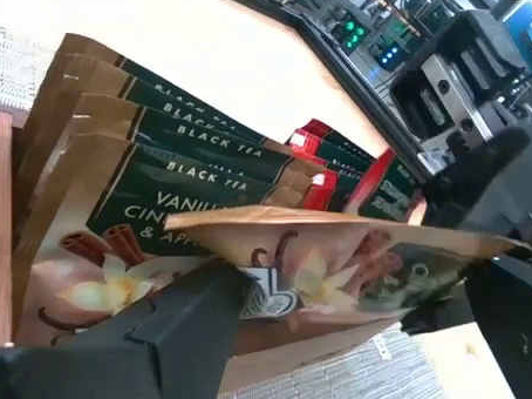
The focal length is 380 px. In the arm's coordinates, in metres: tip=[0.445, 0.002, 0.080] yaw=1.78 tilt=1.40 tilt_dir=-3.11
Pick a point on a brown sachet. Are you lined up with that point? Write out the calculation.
Brown sachet: pixel (336, 252)
Where the gripper would land, going straight down: (190, 372)
Error right in the picture: about -0.015 m, after correcting for the viewing angle (in raw pixels, the point is right of the landing spot)
Error up in the picture: about -0.015 m, after correcting for the viewing angle (in raw pixels, the point is above the landing spot)
Picture right, in the arm's axes = (cos(yaw), sin(yaw)) = (cos(1.78), sin(1.78)) = (-0.208, 0.978)
Picture up, in the arm's axes = (-sin(yaw), cos(yaw)) = (-0.978, -0.208)
Move = error right * picture right + error up * picture up = -0.015 * (-0.208, 0.978) + (-0.015) * (-0.978, -0.208) = (0.018, -0.012) m
Goal = tip + move = (0.445, 0.002) + (0.018, -0.012) = (0.463, -0.010) m
Length of the move = sqrt(0.018^2 + (-0.012)^2) = 0.022 m
Lined up (within 0.02 m)? 0.022 >= 0.02, so no
